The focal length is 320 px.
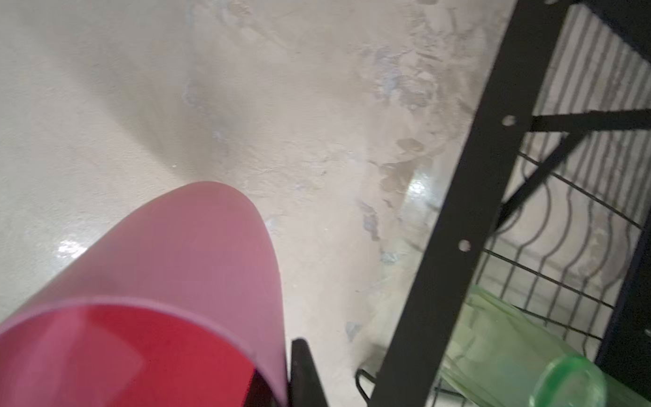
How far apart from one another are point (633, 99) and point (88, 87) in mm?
553

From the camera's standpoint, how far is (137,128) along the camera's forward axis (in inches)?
7.89

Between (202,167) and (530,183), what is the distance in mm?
228

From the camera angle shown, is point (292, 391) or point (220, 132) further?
point (220, 132)

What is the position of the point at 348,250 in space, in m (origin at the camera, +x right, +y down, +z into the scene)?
(0.017, 0.037, 0.284)

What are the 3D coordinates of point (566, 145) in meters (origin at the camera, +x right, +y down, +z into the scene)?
(0.153, -0.036, 0.223)

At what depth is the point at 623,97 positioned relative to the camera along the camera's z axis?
0.397 meters

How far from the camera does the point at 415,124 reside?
11.49 inches

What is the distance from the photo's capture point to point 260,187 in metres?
0.243

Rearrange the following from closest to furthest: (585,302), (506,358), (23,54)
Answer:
1. (23,54)
2. (506,358)
3. (585,302)

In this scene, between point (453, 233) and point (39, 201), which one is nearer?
point (39, 201)

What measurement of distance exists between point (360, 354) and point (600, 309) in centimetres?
28.8

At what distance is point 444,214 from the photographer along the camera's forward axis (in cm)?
28.0

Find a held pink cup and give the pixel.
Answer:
(164,277)

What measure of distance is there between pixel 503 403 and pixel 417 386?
5.3cm

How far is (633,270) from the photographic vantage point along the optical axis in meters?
0.407

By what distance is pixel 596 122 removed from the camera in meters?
0.212

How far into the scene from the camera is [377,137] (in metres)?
0.278
